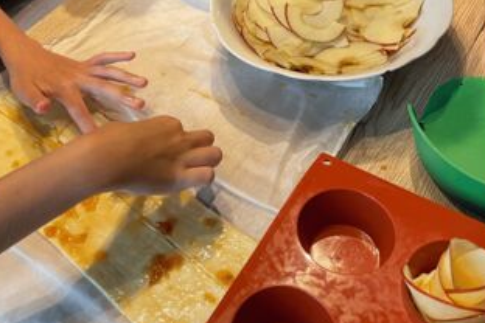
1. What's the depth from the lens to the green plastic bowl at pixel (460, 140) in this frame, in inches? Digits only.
34.3
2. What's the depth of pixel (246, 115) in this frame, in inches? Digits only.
37.2
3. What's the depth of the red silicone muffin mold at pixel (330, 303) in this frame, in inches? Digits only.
30.6
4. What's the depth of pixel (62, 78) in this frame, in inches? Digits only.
37.7
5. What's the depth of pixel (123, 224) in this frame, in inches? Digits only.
34.0
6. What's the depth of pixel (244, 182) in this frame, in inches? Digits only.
35.0
